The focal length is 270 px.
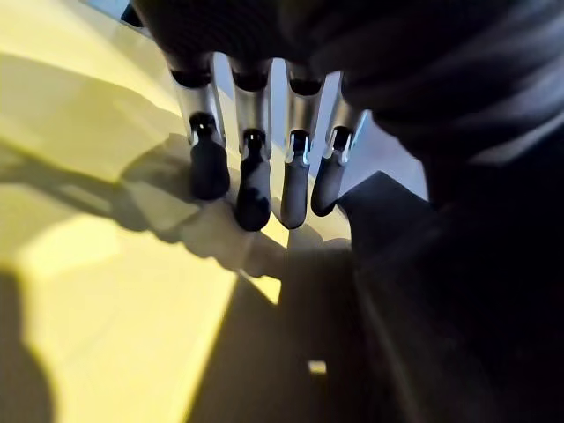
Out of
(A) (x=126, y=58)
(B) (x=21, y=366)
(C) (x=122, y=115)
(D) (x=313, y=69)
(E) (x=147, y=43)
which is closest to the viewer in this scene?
(B) (x=21, y=366)

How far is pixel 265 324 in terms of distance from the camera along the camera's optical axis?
0.206ft

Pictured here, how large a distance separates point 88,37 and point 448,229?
0.12 metres

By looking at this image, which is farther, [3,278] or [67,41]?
[67,41]

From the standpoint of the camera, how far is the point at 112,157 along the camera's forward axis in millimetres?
60

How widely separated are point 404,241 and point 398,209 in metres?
0.01

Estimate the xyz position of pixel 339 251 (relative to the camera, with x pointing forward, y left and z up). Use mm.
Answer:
(134, -25, -12)

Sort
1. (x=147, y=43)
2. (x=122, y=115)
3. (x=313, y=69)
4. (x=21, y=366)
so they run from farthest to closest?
(x=147, y=43) → (x=122, y=115) → (x=313, y=69) → (x=21, y=366)

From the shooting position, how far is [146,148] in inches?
2.78

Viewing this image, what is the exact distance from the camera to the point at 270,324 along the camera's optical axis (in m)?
0.06

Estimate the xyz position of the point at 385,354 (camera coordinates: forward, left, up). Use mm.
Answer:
(60, -21, -28)

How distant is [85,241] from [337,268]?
91mm

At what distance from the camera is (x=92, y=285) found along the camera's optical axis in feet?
0.14

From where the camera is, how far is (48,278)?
0.04 m

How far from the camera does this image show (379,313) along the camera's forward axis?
6.4 cm

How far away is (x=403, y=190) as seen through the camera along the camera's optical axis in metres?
0.09

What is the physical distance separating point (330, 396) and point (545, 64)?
0.07m

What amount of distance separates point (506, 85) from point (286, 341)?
0.198 ft

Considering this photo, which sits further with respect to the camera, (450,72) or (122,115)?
(122,115)

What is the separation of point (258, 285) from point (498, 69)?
0.06m

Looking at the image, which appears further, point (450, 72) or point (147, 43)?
point (147, 43)

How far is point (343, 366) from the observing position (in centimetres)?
7.1

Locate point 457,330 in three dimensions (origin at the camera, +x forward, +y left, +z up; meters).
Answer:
(0.051, -0.032, -0.019)
